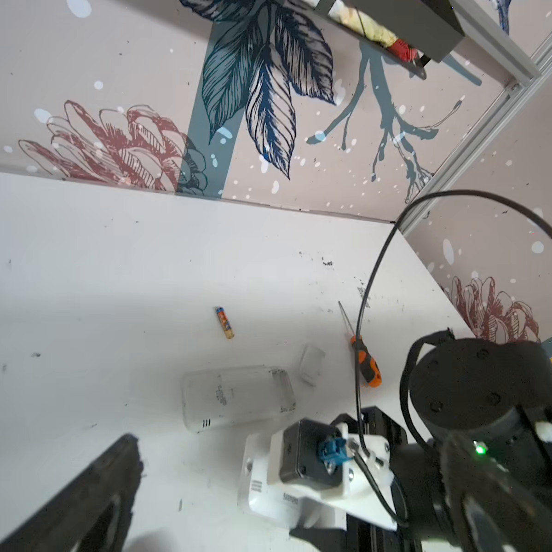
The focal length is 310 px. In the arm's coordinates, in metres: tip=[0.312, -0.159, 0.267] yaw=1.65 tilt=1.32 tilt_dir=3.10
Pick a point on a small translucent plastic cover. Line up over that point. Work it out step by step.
Small translucent plastic cover: pixel (312, 365)
Where the gripper would land: below the image
Error right in the image ≈ 0.162 m
Error up in the image ≈ 0.204 m
Image right, in the arm's axes = (cos(yaw), sin(yaw)) = (cos(1.65), sin(1.65)) = (-0.079, 0.997)
Image up, in the arm's axes = (-sin(yaw), cos(yaw)) = (-0.997, -0.079)
Move = error right × image right + error up × image up = 0.162 × (-0.079, 0.997) + 0.204 × (-0.997, -0.079) = (-0.216, 0.145) m
New position = tip + move = (0.312, -0.159) + (-0.216, 0.145) = (0.096, -0.014) m
Length of the move = √((-0.216)² + 0.145²) = 0.260 m
Lined up to begin with (within 0.02 m)? 0.260 ≥ 0.02, so no
